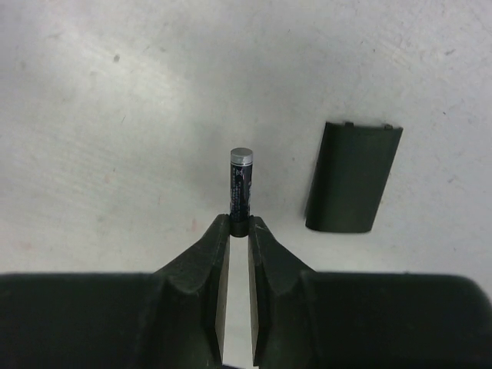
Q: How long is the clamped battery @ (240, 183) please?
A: 0.042 m
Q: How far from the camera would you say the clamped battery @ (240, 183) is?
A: 0.128 m
